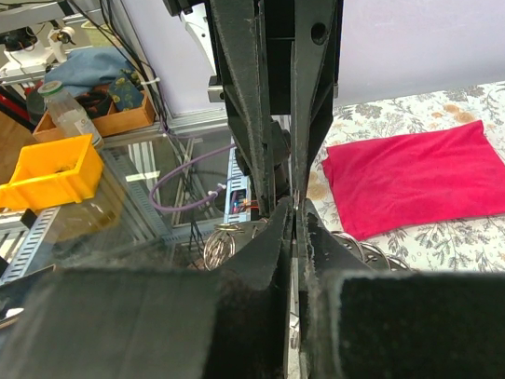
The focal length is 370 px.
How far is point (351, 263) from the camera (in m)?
0.082
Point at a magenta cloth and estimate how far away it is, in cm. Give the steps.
Pixel: (393, 182)
Endpoints: (333, 195), (503, 164)
Span in the image = sqrt((503 - 333)^2 + (195 - 164)^2) = 173 px
Physical span: about 29.3 cm
Distance = focal length * physical span / span in the image = 370 * 29.3 / 173 = 62.7 cm
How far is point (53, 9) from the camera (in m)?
0.679
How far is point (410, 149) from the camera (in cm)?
67.7
